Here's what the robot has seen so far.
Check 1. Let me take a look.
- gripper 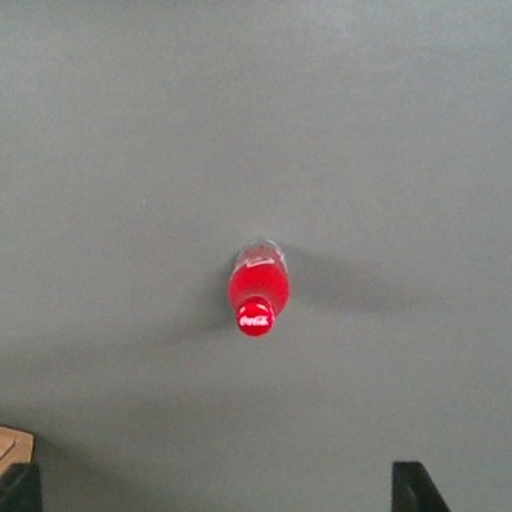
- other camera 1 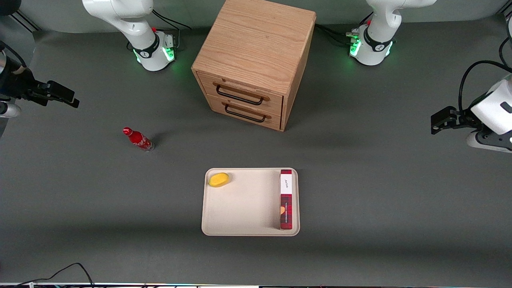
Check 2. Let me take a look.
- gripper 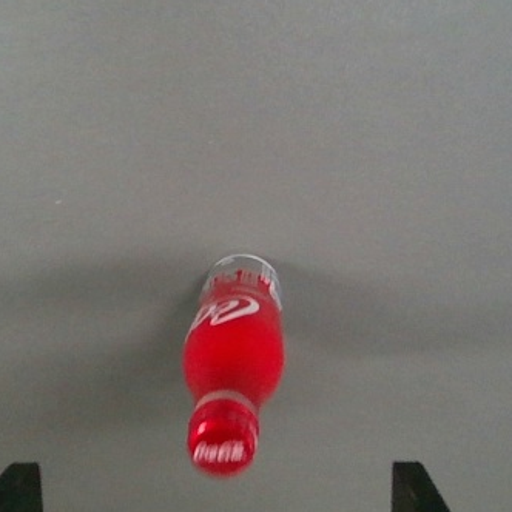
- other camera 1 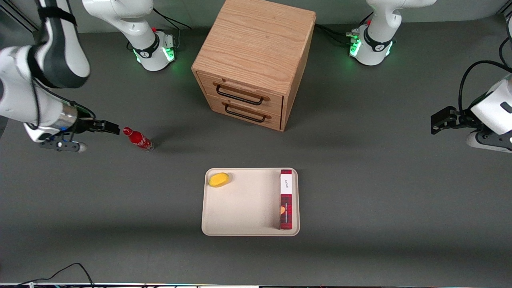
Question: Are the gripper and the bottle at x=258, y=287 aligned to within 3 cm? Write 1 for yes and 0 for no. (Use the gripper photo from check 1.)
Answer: 1

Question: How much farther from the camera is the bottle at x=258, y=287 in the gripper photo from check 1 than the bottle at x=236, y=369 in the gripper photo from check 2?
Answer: 20.8 cm

